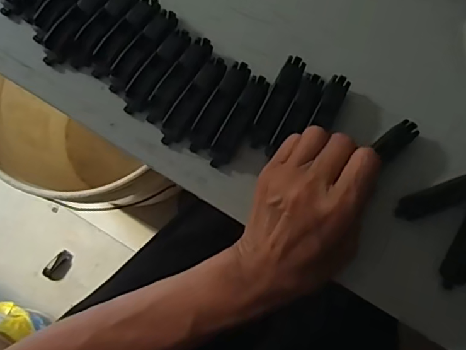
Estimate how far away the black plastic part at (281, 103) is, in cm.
34.8
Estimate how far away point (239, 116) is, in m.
0.341
